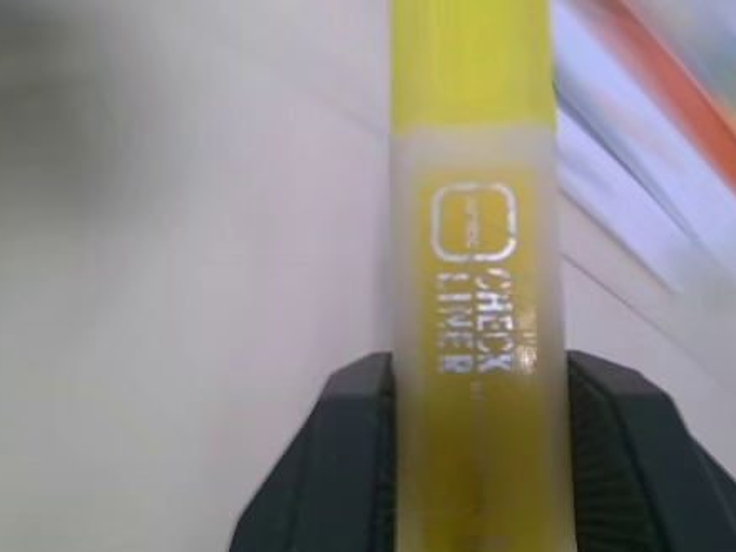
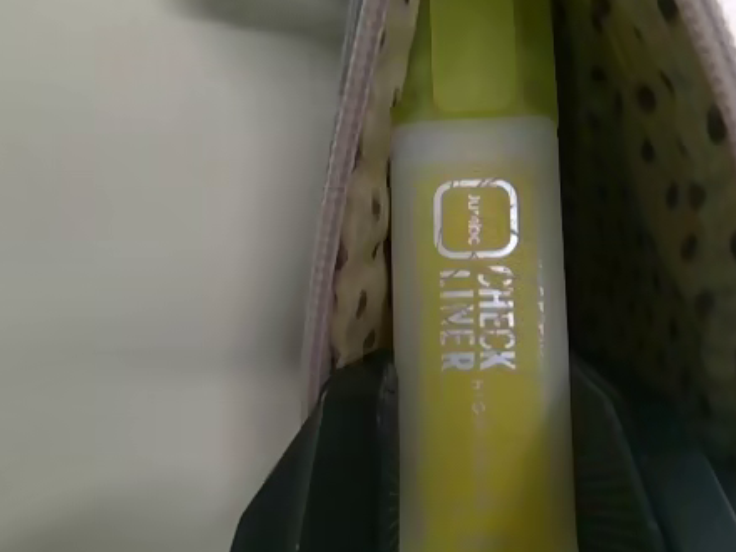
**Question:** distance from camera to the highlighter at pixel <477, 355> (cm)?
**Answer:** 8.5 cm

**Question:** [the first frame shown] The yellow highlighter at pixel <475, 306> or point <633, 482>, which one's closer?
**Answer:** Point <633, 482>

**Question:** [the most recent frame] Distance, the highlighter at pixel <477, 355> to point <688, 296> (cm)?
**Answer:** 2.7 cm

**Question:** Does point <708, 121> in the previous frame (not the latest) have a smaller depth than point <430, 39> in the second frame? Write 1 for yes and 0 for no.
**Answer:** 0

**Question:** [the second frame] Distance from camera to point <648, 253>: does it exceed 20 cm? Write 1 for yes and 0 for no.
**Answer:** 0

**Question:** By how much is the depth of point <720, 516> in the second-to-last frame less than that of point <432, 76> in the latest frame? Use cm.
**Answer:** 3.2 cm

